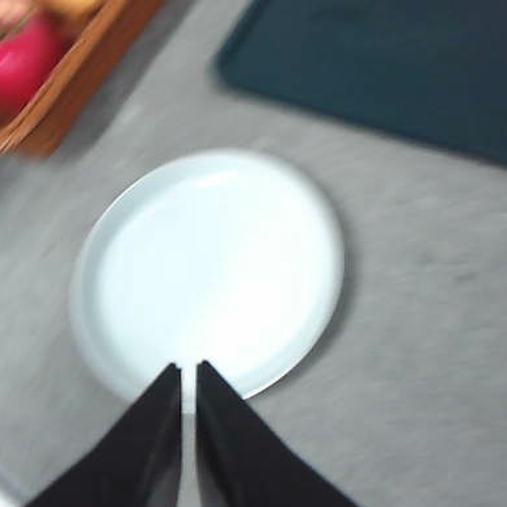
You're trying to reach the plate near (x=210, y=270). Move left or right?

For the plate near (x=210, y=270), it's right.

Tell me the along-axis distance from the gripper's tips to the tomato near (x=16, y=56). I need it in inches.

Approx. 16 inches.

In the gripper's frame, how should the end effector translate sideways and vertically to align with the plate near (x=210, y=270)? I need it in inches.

Move the gripper 1 inch right and 4 inches down.

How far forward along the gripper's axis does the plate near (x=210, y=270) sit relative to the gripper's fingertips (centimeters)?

27 centimeters.

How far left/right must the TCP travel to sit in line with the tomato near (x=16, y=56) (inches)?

My estimate is 6 inches left.

